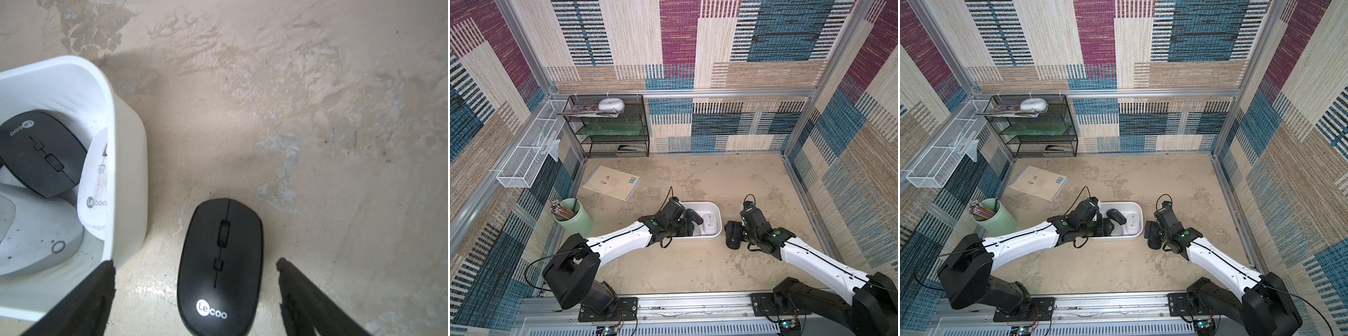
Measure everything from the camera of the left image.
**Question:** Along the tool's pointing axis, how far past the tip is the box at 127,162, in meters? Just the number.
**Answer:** 0.058

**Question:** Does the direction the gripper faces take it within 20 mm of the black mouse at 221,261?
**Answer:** No.

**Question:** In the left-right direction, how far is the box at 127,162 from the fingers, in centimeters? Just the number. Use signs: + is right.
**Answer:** -5.0

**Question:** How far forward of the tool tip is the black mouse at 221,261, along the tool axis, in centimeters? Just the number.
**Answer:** 2.8

